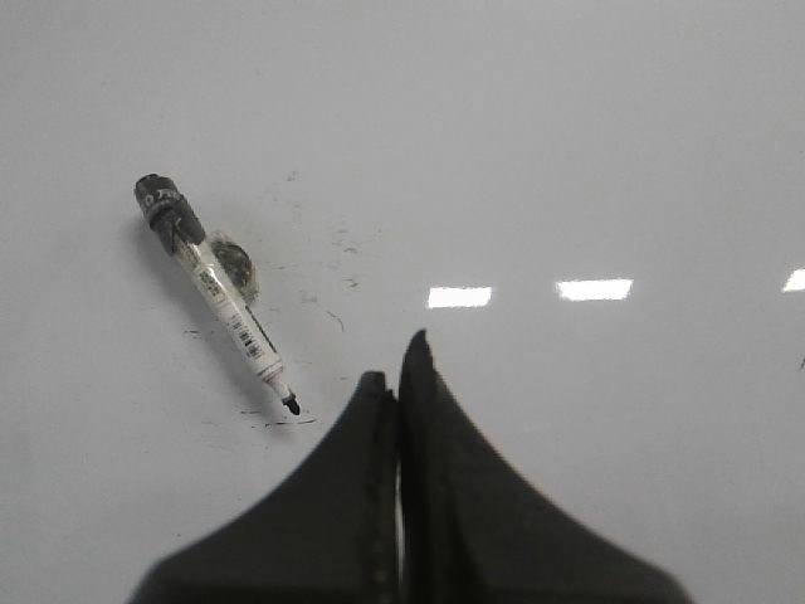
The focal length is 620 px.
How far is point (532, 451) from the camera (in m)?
0.321
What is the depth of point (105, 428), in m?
0.316
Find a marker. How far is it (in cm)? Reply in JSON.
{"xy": [171, 219], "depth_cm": 29.8}
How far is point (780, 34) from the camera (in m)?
0.347
